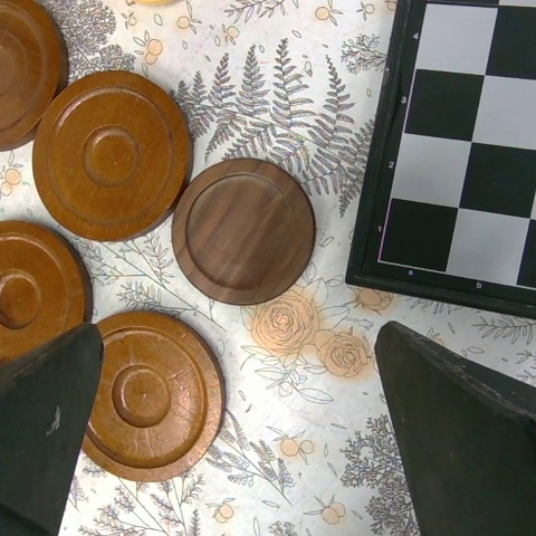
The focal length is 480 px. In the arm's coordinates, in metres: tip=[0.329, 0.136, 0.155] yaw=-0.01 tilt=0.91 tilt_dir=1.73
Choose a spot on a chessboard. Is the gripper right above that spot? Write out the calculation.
Chessboard: at (534, 207)
Spot straight below the gripper: (294, 306)
Offset right in the image ~ 0.127 m
Offset up in the image ~ 0.053 m
Image right, in the arm's axes = (cos(yaw), sin(yaw)) = (cos(-0.01), sin(-0.01)) = (1.000, -0.010)
Image up, in the arm's axes = (-sin(yaw), cos(yaw)) = (0.010, 1.000)
Move = offset right * image right + offset up * image up = 0.127 * (1.000, -0.010) + 0.053 * (0.010, 1.000) = (0.128, 0.052) m
Goal = tip + move = (0.329, 0.136) + (0.128, 0.052) = (0.457, 0.188) m
Distance to move = sqrt(0.128**2 + 0.052**2) = 0.138 m
Lined up (within 0.02 m)? 0.138 >= 0.02, so no
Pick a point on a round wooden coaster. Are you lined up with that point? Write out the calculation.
Round wooden coaster: at (113, 136)
Spot straight below the gripper: (294, 306)
Offset right in the image ~ -0.116 m
Offset up in the image ~ 0.110 m
Image right, in the arm's axes = (cos(yaw), sin(yaw)) = (cos(-0.01), sin(-0.01)) = (1.000, -0.010)
Image up, in the arm's axes = (-sin(yaw), cos(yaw)) = (0.010, 1.000)
Move = offset right * image right + offset up * image up = -0.116 * (1.000, -0.010) + 0.110 * (0.010, 1.000) = (-0.115, 0.111) m
Goal = tip + move = (0.329, 0.136) + (-0.115, 0.111) = (0.214, 0.247) m
Distance to move = sqrt((-0.115)**2 + 0.111**2) = 0.160 m
Lined up (within 0.02 m)? 0.160 >= 0.02, so no
